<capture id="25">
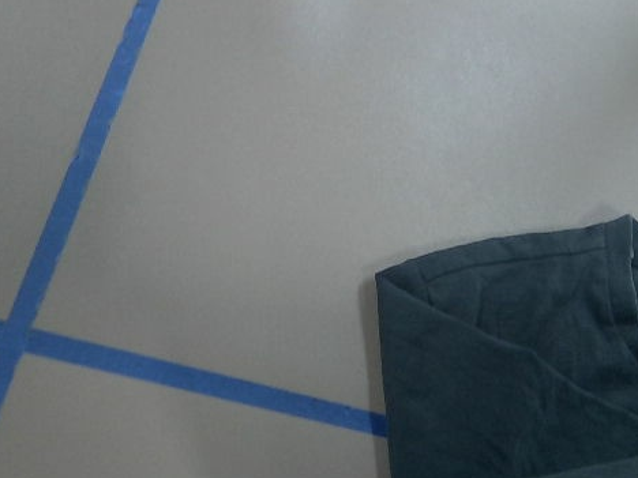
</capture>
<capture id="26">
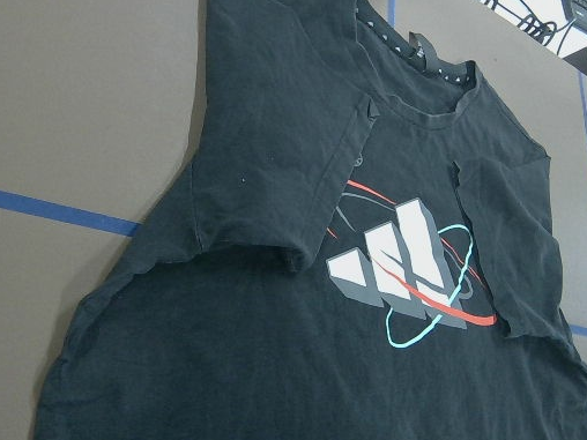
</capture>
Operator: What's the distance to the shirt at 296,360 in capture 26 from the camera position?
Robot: About 15.4 inches.
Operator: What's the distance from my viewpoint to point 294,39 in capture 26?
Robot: Somewhere near 18.4 inches.
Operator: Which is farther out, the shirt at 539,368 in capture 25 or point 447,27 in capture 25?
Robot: Point 447,27 in capture 25 is farther.
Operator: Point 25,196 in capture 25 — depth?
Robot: It's about 10.8 inches away.
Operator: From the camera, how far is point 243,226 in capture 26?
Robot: It's roughly 14.4 inches from the lens.
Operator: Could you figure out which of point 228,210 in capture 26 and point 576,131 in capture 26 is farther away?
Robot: Point 576,131 in capture 26 is more distant.
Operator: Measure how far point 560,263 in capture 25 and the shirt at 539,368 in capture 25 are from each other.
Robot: About 2.5 inches.
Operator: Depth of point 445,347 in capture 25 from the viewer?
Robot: 12.1 inches from the camera.
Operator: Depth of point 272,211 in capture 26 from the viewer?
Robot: The depth is 15.2 inches.
